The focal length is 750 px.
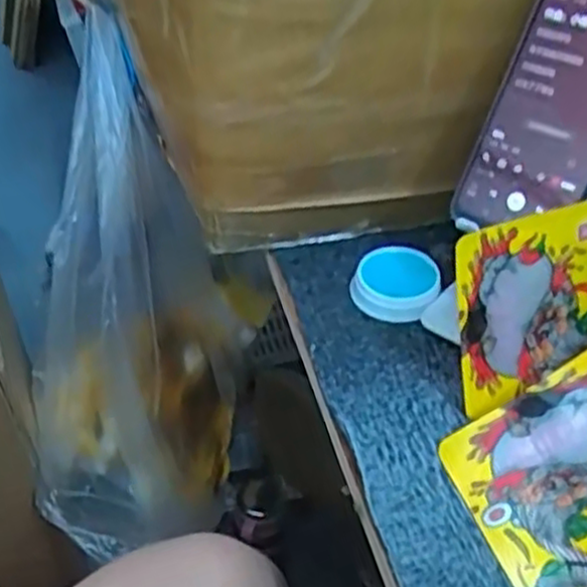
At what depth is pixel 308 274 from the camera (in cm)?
56.9

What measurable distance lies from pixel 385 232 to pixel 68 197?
0.914 feet

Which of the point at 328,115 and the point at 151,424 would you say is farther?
the point at 151,424

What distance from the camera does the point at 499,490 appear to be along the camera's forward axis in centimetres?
42.3

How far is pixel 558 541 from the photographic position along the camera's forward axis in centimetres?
39.9

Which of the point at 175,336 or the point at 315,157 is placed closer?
the point at 315,157

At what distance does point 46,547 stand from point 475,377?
0.518 m

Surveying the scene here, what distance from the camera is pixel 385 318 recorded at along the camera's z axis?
1.758 ft

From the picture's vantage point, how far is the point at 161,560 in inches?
20.54

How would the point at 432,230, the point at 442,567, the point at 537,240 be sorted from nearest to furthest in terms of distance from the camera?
1. the point at 442,567
2. the point at 537,240
3. the point at 432,230

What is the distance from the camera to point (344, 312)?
0.542 m

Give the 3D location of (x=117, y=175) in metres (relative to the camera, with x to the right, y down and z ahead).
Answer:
(-0.154, -0.100, 0.658)

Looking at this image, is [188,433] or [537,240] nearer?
[537,240]

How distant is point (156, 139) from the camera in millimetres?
633

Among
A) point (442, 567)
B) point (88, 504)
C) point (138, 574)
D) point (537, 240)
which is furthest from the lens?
point (88, 504)

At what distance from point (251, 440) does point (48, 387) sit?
0.444 meters

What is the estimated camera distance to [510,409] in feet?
1.455

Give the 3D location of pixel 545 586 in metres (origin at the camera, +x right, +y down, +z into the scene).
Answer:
(0.131, 0.153, 0.387)

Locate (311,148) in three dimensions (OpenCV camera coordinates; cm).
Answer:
(1.0, -9.5, 53.1)

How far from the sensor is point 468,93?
514mm

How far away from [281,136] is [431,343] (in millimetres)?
172

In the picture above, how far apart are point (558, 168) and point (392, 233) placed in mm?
156

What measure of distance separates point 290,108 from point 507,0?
13.8 centimetres
